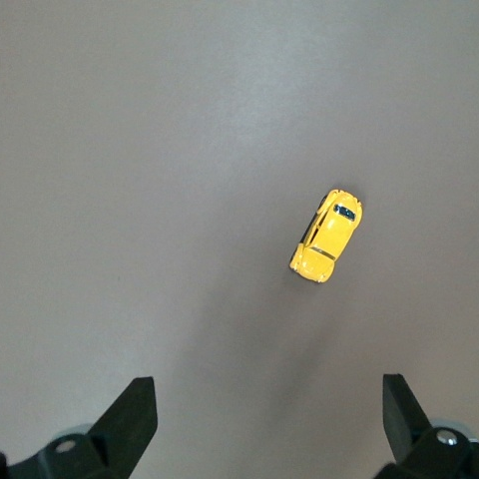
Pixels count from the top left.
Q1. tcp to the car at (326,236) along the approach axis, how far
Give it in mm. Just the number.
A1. 256

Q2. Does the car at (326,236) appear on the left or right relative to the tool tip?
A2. right

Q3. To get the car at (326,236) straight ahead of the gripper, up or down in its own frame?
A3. up

